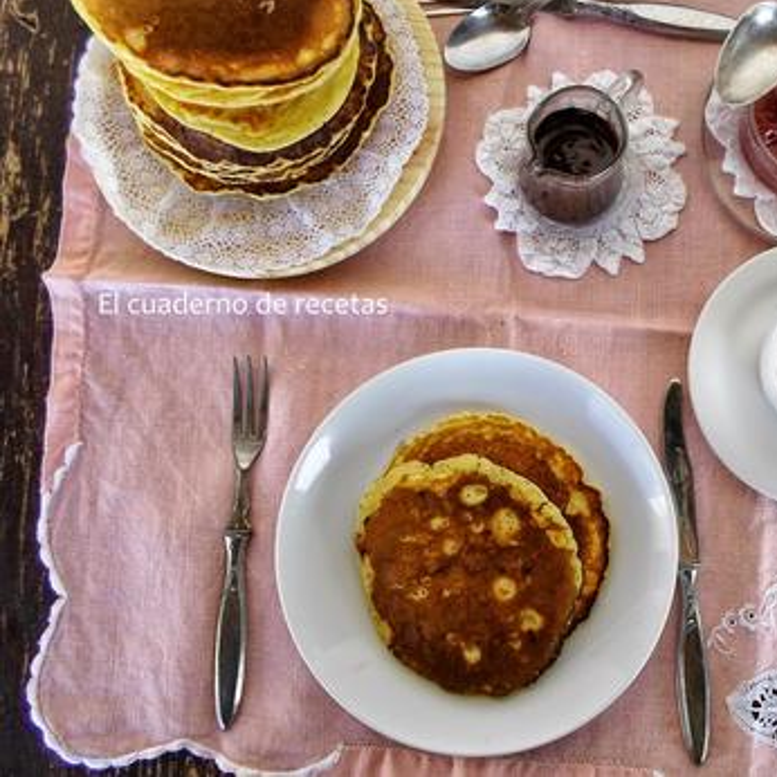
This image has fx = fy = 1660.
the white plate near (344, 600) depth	80.5 centimetres
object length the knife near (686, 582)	18.7 centimetres
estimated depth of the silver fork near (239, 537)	82.3 centimetres
